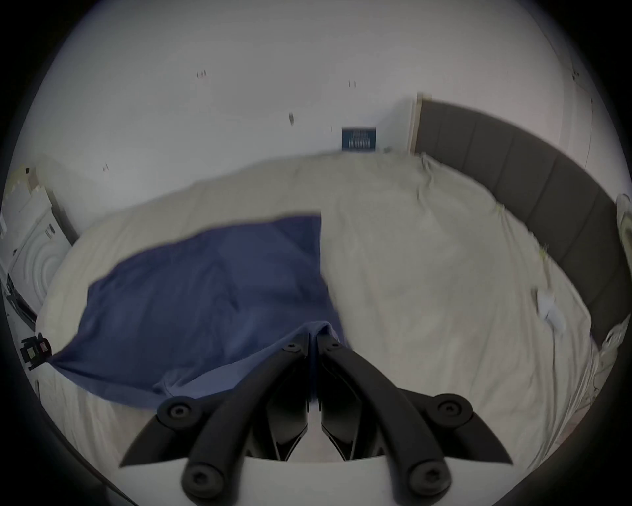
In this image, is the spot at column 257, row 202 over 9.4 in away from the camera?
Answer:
Yes
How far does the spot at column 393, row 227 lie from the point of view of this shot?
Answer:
Approx. 34.7 cm
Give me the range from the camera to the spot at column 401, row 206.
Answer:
Approx. 39.8 cm
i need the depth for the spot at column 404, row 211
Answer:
Approx. 38.4 cm
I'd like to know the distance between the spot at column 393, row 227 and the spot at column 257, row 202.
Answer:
Approx. 32.2 cm
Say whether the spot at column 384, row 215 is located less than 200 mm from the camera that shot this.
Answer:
No
